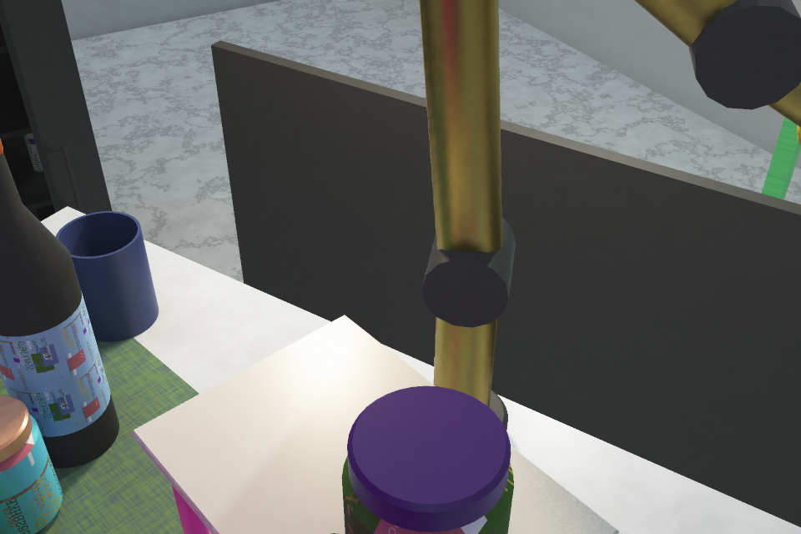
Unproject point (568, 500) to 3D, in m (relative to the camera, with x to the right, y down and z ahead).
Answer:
(0.091, 0.126, 0.460)

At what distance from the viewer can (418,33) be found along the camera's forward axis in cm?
353.7

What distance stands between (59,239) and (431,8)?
48.4cm

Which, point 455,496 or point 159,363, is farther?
point 159,363

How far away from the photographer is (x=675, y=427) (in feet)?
3.55

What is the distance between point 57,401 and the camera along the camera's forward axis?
67.7 cm

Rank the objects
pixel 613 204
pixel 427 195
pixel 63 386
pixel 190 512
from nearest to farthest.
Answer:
pixel 190 512
pixel 63 386
pixel 613 204
pixel 427 195

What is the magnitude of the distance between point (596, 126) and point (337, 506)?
8.551 feet

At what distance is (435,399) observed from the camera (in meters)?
0.33

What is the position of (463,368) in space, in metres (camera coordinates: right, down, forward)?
(0.049, 0.080, 0.667)

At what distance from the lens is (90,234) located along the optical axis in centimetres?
85.5

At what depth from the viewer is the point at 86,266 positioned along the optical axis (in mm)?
792

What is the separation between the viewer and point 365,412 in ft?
1.07

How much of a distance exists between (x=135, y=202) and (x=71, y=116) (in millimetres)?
602

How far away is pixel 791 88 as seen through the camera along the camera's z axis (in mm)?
486

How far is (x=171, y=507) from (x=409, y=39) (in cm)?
302.4

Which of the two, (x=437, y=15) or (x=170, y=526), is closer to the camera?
(x=437, y=15)
